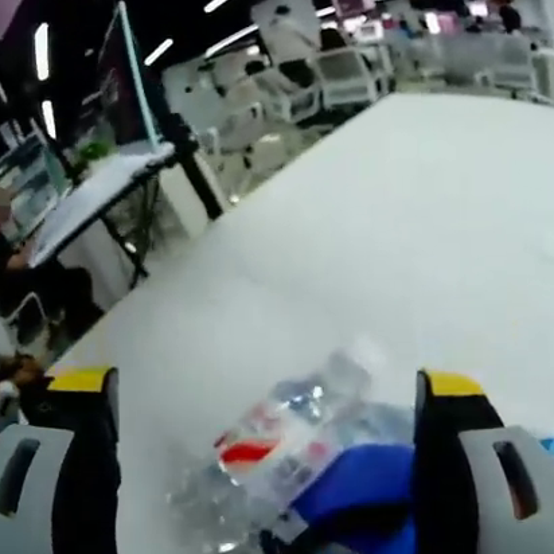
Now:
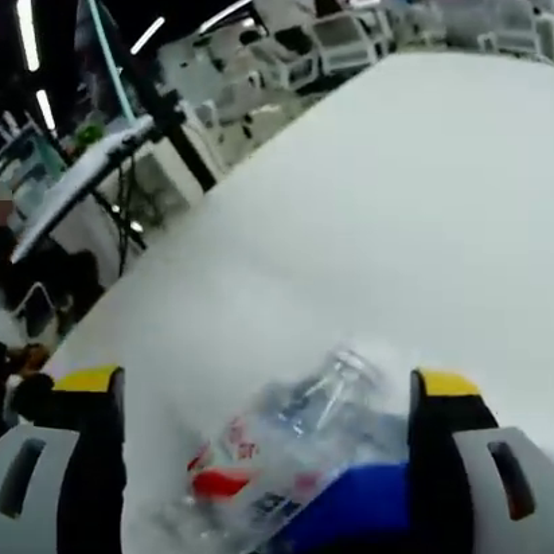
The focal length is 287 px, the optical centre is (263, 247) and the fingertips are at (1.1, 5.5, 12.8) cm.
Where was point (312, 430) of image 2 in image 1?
[318, 418]
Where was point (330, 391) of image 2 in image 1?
[333, 385]
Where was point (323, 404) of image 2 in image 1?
[327, 396]
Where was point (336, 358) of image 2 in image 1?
[338, 357]
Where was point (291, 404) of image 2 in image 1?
[300, 396]
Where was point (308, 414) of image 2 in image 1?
[314, 405]
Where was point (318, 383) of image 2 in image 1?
[323, 379]
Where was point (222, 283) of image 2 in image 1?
[230, 299]
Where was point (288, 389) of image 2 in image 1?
[298, 384]
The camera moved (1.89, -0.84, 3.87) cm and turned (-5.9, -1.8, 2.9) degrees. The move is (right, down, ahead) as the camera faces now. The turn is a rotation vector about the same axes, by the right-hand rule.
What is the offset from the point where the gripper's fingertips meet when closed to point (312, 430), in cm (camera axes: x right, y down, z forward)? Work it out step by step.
Same point in image 1: (318, 418)
Lens distortion: large, but it has little effect on this depth
Without the rotation = (318, 418) rotated by (5.9, 1.8, -2.9) degrees = (332, 378)
Disparity in y = 378 − 430 = -52 px
Pixels from centre = 378 − 247 = 131 px
Depth = (focal length × move down − pixels from centre × move ahead) ÷ disparity = (287 × (-0.84) − 131 × 3.87) ÷ (-52) = (-241.08 − 506.97) ÷ (-52) = -748.05 ÷ (-52) = 14.4 cm
Right of the camera ≈ 3.0 cm
Down from the camera ≈ 11.0 cm
From the fingertips = (right, down, depth) − fingertips = (3.0, 11.0, 14.4) − (1.1, 5.5, 12.8) = (1.9, 5.5, 1.6) cm
Between the fingers? no
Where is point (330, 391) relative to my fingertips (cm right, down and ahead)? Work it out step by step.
Same point in image 1: (333, 385)
Lens distortion: large, but it has little effect on this depth
Without the rotation = (333, 385) rotated by (5.9, 1.8, -2.9) degrees = (345, 347)
Disparity in y = 347 − 391 = -44 px
Pixels from centre = 347 − 247 = 100 px
Depth = (focal length × move down − pixels from centre × move ahead) ÷ disparity = (287 × (-0.84) − 100 × 3.87) ÷ (-44) = (-241.08 − 387) ÷ (-44) = -628.08 ÷ (-44) = 14.3 cm
Right of the camera ≈ 3.8 cm
Down from the camera ≈ 8.1 cm
From the fingertips = (right, down, depth) − fingertips = (3.8, 8.1, 14.3) − (1.1, 5.5, 12.8) = (2.7, 2.6, 1.5) cm
Between the fingers? no
